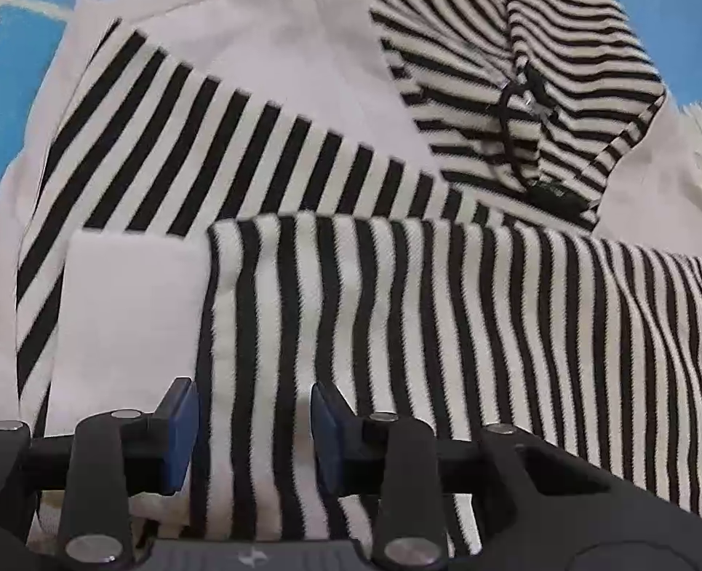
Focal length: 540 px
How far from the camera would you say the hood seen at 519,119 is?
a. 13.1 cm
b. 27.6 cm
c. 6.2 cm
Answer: b
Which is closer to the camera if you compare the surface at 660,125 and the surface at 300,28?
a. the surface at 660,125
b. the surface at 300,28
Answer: b
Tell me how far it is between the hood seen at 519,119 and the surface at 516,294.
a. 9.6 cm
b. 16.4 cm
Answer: a
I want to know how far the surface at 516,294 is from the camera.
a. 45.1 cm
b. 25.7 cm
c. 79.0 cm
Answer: b
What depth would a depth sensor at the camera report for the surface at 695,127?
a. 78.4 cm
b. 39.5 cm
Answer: b
